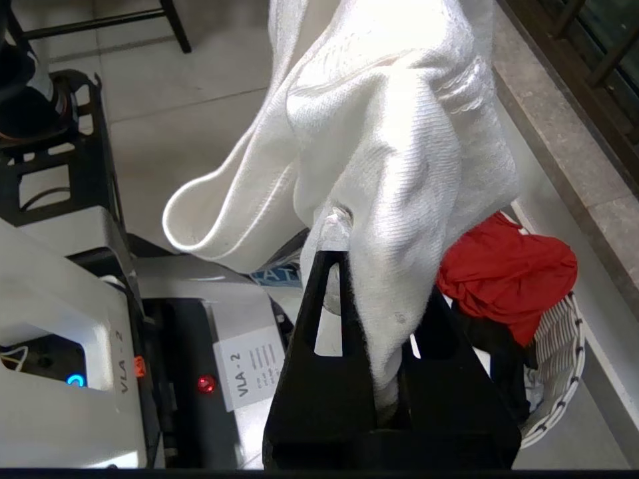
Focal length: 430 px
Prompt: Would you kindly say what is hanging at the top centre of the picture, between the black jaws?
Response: A piece of white fabric

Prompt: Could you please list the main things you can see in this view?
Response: I can see white fabric held in a black gripper, a white basket with red and dark cloth, white and black equipment with a paper label, and a tiled floor.

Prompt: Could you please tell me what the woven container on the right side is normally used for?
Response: Holding laundry or other items

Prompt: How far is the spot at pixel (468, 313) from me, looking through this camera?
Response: roughly 22.9 in

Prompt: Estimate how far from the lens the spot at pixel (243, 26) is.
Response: roughly 54.4 in

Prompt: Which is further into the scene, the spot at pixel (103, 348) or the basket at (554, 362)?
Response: the basket at (554, 362)

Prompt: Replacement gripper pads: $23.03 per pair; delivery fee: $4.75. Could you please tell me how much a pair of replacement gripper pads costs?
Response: $23.03

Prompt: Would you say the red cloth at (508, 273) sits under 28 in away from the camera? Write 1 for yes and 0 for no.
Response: 1

